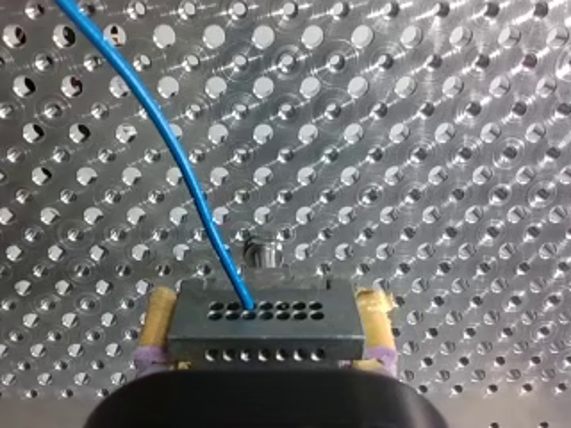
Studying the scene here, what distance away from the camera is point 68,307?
0.271 m

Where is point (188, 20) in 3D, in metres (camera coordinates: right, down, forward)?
(-0.039, -0.077, 0.216)

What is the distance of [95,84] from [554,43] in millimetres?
190

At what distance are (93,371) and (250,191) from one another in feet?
0.453

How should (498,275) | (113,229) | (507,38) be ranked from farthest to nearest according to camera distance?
(498,275)
(113,229)
(507,38)

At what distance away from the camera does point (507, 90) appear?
235 mm

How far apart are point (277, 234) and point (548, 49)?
14.0cm

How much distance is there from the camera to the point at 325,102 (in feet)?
0.764

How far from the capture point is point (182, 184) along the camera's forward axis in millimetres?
246

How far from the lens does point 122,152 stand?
9.35 inches

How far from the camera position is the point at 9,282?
0.263 m

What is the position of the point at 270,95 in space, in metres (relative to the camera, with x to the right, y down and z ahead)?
(-0.007, -0.050, 0.230)

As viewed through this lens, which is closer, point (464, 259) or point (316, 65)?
point (316, 65)

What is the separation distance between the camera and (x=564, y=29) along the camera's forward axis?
0.225 meters

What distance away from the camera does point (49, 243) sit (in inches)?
10.03

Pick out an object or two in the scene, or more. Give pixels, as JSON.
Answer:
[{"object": "blue cable", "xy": [184, 170]}, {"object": "grey connector block", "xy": [264, 334]}]

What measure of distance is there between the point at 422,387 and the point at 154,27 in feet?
0.781

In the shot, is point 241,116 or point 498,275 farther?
point 498,275
